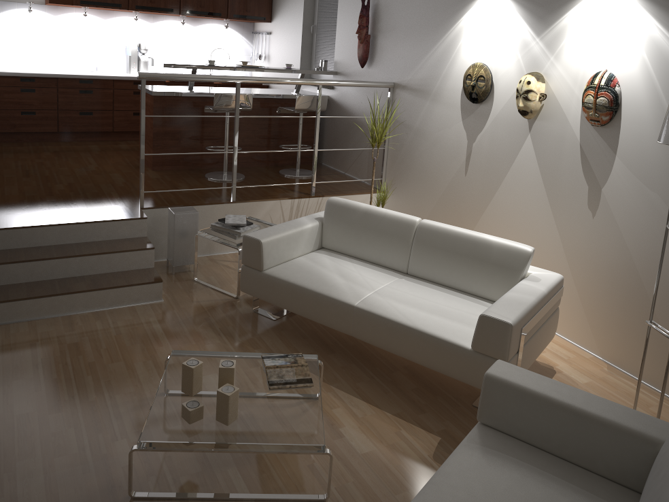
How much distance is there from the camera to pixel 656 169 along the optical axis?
3349 millimetres

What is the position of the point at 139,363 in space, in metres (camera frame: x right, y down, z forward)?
(-1.08, 0.61, 3.42)

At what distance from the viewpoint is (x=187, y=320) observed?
394 cm

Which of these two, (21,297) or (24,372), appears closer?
(24,372)

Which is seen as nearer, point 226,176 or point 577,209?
point 577,209

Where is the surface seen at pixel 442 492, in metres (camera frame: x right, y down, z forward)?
(0.35, 0.78, 2.10)

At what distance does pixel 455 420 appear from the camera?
3.16 m

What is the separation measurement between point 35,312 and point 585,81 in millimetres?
3725

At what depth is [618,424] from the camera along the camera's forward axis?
221 centimetres

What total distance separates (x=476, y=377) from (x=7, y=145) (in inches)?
228

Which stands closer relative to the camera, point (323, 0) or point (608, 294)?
point (608, 294)

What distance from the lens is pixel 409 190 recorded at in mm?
5390

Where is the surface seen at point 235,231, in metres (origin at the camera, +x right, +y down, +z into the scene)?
(-0.71, -0.14, 4.28)

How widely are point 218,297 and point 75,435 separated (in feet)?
5.20

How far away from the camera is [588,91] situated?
3.57m

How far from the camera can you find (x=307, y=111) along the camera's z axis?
19.1 ft

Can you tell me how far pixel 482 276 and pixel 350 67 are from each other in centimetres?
325

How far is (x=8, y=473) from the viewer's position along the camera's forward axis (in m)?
2.59

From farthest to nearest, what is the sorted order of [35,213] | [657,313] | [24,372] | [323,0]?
[323,0], [35,213], [657,313], [24,372]

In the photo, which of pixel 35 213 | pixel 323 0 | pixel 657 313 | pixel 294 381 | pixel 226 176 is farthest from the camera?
pixel 323 0

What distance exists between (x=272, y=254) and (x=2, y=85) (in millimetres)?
4556

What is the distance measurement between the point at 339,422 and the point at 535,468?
1.08 meters

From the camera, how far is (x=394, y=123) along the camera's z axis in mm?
5462
